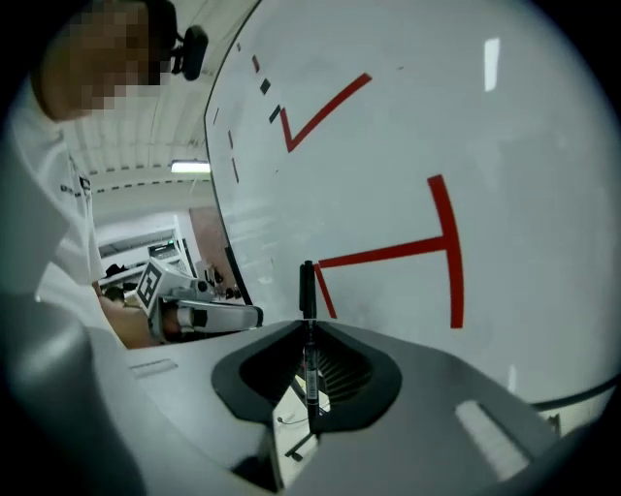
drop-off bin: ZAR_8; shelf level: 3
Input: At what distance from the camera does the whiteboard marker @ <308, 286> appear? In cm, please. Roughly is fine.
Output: 12cm
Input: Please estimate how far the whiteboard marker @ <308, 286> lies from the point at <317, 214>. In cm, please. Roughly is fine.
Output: 8cm
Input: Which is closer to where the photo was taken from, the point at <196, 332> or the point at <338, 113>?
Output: the point at <338, 113>
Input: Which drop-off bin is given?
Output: ZAR_8
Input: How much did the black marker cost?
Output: Can't tell from the photo.
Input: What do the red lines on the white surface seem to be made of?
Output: Red tape, it seems.
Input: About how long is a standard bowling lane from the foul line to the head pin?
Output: It is about 18.3 metres, or 60 feet, long.
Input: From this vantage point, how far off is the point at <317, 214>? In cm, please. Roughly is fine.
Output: 16cm
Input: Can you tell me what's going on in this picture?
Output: A gripper holds a black marker upright in front of a white surface with red markings, while a person in a white top stands at the left.
